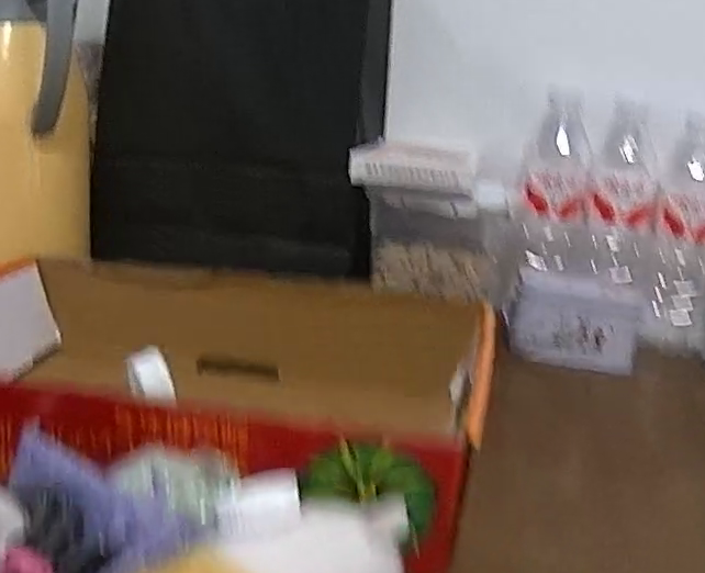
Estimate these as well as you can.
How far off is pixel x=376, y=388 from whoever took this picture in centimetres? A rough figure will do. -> 54 centimetres
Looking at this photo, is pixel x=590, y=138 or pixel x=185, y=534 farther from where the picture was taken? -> pixel x=590, y=138
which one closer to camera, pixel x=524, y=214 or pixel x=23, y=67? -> pixel x=23, y=67
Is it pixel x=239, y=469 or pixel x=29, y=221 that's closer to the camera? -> pixel x=239, y=469
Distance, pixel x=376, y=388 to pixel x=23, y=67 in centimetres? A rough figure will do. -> 37 centimetres
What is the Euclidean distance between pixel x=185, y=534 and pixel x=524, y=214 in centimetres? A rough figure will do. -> 54 centimetres
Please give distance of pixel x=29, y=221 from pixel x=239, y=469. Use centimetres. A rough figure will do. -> 39 centimetres
